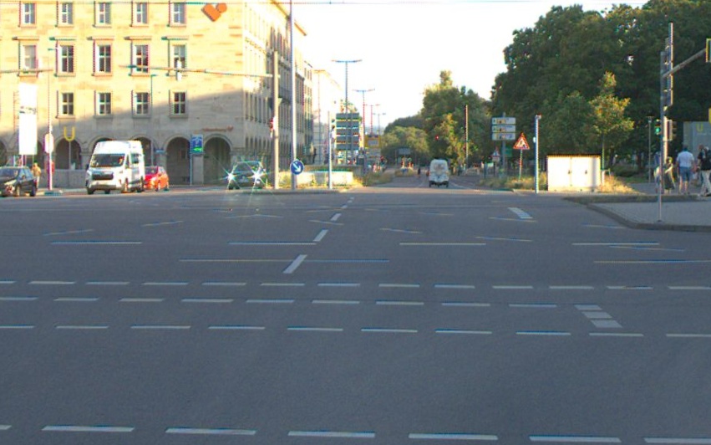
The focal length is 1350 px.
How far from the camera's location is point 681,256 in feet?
65.6

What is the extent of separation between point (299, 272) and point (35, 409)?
949 cm

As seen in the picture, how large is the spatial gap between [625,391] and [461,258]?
35.0 ft

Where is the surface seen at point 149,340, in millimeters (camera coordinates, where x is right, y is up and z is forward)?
(-1733, -943, 11603)

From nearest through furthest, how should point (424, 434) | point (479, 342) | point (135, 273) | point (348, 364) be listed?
point (424, 434) < point (348, 364) < point (479, 342) < point (135, 273)

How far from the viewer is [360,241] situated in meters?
23.3

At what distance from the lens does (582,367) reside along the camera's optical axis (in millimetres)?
10258

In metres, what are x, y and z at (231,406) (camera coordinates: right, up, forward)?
(-0.79, -1.10, 8.67)

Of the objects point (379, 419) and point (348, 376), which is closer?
point (379, 419)

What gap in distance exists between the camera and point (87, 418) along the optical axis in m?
8.23

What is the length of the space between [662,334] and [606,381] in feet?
8.81

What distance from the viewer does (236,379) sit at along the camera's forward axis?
9.55 metres

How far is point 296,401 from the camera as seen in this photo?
28.9ft

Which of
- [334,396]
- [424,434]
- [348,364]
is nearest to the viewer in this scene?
[424,434]

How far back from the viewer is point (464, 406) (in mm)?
8667

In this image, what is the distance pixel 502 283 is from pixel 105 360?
7134mm

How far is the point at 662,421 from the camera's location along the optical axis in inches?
325

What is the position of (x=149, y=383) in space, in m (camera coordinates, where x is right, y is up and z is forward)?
(-1.41, -1.05, 9.42)

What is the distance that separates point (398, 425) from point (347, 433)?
34 cm

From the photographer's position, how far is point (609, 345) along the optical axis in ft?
37.5

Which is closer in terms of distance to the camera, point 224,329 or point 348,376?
point 348,376

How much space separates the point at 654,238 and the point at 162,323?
12.7 metres

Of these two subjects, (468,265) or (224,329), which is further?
(468,265)
